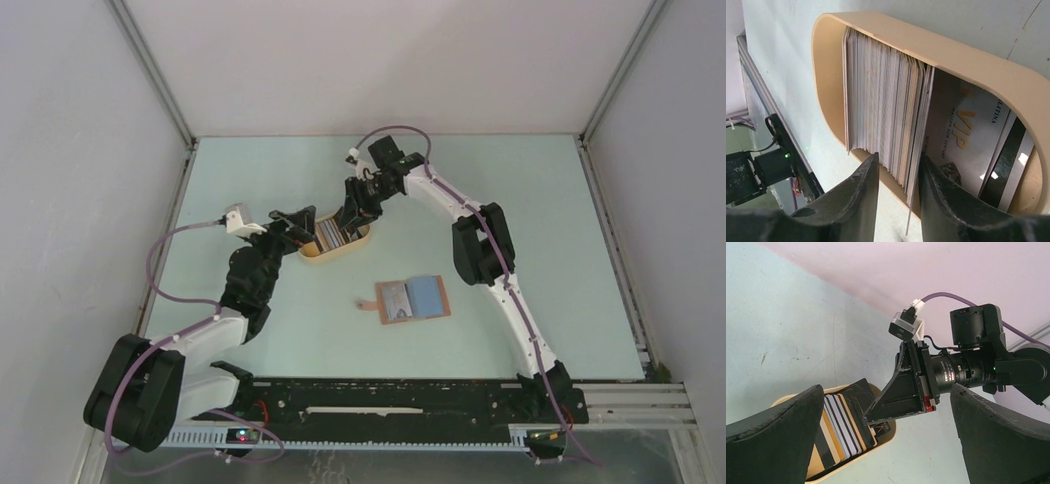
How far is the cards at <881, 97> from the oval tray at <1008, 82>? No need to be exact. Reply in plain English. The direct distance between the cards at <881, 97> and the oval tray at <1008, 82> works out to 3 inches.
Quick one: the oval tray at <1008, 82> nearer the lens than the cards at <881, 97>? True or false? True.
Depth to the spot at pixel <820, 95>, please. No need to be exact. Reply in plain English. The range from the camera to the spot at pixel <820, 95> is 9 inches.
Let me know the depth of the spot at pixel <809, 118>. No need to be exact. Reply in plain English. Judging by eye, the spot at pixel <809, 118> is 16 inches from the camera.
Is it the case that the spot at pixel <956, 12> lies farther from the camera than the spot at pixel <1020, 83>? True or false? True.
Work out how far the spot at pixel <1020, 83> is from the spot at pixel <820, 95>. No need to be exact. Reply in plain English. The spot at pixel <1020, 83> and the spot at pixel <820, 95> sit about 7 inches from each other.
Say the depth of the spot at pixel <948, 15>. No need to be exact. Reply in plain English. The picture puts the spot at pixel <948, 15> at a depth of 6 inches.
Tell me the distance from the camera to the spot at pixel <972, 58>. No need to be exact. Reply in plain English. From the lens, the spot at pixel <972, 58> is about 5 inches away.
